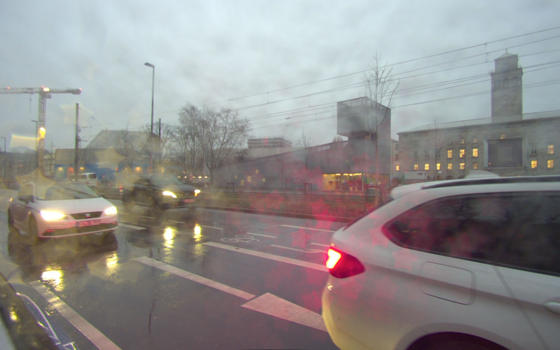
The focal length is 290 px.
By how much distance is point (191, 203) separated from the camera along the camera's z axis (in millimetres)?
12735

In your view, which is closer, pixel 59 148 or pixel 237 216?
pixel 237 216

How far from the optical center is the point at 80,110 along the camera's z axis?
3355cm

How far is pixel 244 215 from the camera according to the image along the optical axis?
451 inches

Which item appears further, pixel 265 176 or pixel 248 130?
pixel 248 130

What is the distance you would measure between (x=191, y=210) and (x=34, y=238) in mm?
6362

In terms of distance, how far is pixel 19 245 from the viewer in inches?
265

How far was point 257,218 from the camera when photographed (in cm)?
1105

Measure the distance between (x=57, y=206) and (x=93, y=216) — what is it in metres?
0.79

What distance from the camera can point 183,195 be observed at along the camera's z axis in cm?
1282

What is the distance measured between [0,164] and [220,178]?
39.7m

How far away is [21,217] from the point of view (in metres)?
7.27

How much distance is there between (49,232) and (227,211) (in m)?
6.96

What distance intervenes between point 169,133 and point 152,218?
188ft

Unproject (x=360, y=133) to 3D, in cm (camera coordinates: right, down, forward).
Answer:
(1313, -604, 4482)

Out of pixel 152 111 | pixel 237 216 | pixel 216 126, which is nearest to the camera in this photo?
pixel 237 216

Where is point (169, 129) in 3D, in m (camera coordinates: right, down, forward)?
(-26.67, -10.89, 73.09)

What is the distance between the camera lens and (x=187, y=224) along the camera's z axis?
499 inches

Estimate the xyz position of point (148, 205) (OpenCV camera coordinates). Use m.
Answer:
(-5.48, 1.32, 12.58)

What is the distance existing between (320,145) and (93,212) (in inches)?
1656

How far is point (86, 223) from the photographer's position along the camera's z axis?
280 inches

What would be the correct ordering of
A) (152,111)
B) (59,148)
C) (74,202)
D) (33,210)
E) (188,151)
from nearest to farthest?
(33,210), (74,202), (152,111), (59,148), (188,151)

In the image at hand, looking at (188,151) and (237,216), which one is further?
(188,151)
